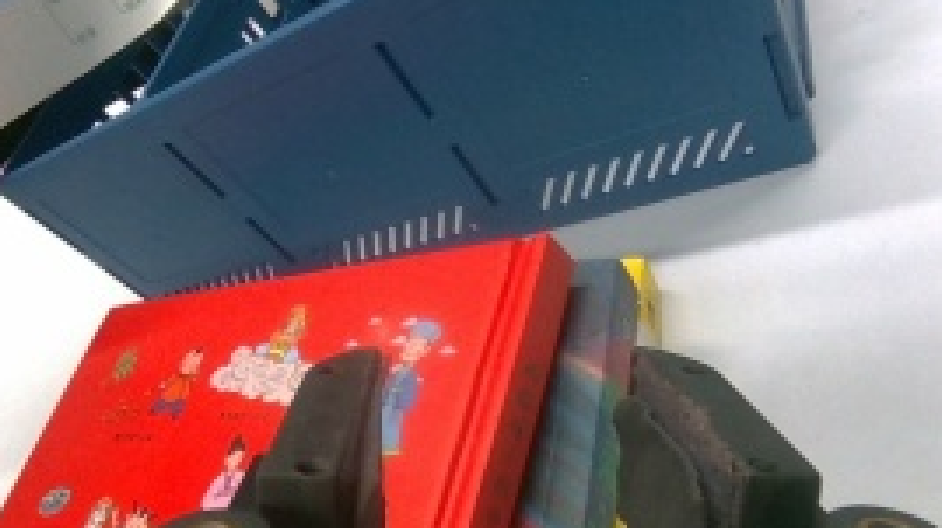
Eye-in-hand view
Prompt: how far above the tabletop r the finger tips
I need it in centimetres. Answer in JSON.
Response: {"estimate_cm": 7}

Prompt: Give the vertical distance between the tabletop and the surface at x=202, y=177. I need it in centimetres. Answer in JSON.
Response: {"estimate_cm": 6}

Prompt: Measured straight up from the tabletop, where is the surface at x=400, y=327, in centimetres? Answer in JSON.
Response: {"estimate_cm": 5}

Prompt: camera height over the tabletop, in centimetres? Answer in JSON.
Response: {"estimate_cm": 15}

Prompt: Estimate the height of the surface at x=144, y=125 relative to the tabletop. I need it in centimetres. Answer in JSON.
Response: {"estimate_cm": 8}

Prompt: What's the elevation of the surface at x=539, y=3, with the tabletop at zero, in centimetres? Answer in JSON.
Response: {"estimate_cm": 7}

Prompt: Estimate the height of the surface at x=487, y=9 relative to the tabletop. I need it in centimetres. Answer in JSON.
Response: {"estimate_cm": 7}

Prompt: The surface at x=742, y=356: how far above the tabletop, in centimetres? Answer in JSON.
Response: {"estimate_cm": 0}

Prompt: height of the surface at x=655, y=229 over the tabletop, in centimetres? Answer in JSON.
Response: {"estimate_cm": 0}

